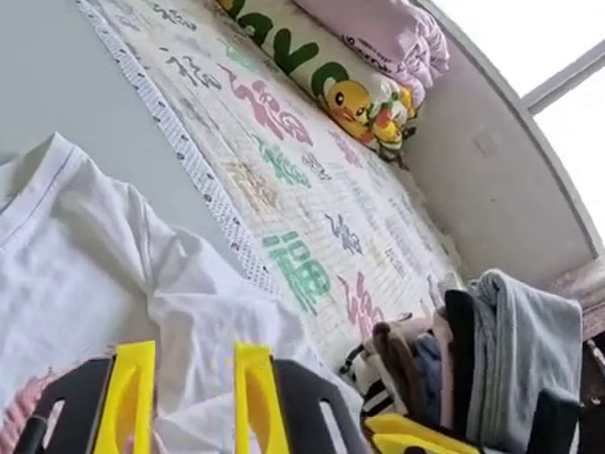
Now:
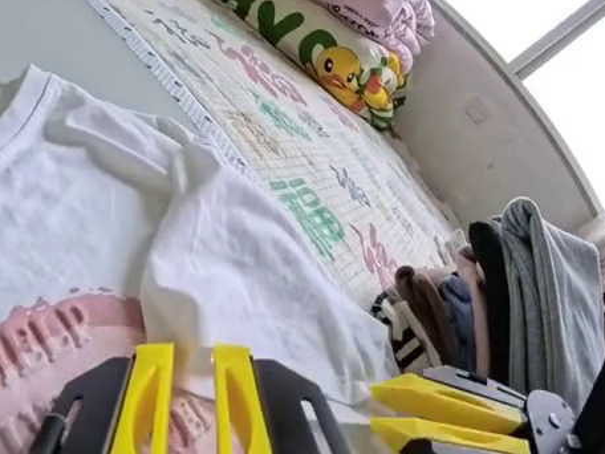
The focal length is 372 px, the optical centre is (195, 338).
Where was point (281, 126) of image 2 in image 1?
[282, 175]
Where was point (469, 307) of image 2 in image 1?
[438, 364]
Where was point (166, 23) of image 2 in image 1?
[180, 61]
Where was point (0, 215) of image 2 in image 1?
[19, 294]
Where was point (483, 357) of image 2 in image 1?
[447, 411]
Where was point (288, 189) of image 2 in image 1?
[280, 244]
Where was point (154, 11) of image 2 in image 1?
[169, 47]
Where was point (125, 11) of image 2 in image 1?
[140, 51]
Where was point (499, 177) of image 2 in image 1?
[503, 211]
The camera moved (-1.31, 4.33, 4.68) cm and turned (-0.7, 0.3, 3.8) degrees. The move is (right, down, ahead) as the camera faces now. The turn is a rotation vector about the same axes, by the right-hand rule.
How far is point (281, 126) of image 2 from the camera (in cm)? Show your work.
Match in image 1: (282, 175)
Lens distortion: too large to triangulate
Depth ≈ 49.0 cm
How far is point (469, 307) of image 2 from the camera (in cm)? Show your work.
Match in image 1: (438, 364)
Lens distortion: too large to triangulate
Depth ≈ 36.1 cm
